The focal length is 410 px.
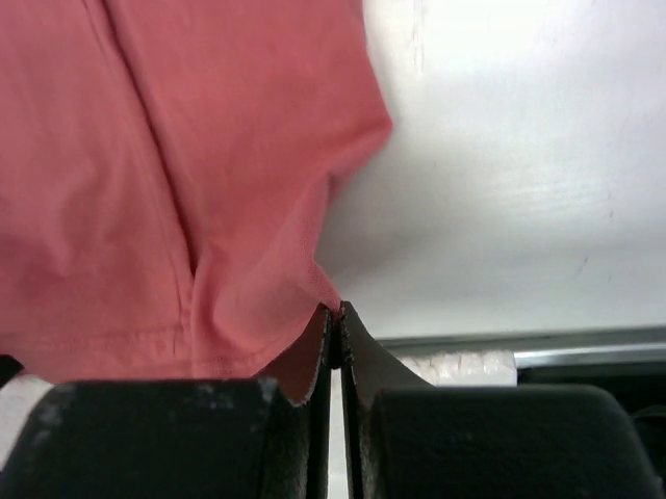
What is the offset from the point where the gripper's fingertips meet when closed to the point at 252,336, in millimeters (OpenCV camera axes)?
(-42, 22, 51)

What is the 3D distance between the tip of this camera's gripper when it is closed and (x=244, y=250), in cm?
8.4

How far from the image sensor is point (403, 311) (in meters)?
0.23

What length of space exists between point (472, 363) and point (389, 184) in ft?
0.36

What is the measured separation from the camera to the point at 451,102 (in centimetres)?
18.7

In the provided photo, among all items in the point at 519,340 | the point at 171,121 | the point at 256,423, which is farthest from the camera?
the point at 519,340

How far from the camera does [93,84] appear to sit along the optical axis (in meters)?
0.21

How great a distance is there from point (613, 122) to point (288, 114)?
14.7 centimetres

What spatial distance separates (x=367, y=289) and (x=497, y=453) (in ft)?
0.65

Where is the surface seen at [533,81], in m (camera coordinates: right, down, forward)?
(0.085, -0.077, 0.179)

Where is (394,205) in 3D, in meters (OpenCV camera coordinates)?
(0.027, -0.026, 0.209)

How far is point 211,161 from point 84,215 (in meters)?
0.08

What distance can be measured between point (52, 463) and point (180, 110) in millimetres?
203

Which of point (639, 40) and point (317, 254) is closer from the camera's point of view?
point (639, 40)

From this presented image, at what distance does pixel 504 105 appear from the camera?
18.4cm

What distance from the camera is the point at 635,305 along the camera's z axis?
8.14 inches

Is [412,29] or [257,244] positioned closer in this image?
[412,29]

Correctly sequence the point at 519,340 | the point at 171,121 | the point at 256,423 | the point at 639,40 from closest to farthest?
the point at 256,423 → the point at 639,40 → the point at 171,121 → the point at 519,340

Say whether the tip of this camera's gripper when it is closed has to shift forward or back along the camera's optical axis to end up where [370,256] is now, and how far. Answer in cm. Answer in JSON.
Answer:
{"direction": "forward", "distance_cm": 7.2}

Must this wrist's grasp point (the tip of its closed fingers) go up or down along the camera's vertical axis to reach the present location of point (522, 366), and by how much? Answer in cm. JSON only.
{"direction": "down", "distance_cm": 4.3}

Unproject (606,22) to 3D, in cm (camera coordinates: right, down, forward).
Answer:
(10.9, -9.6, 16.6)

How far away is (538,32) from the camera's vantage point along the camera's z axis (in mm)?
172

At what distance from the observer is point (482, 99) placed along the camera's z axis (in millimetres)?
185

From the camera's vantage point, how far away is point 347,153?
0.638ft

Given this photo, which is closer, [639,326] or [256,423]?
[256,423]

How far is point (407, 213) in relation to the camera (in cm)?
21.0

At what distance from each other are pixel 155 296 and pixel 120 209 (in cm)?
5.2
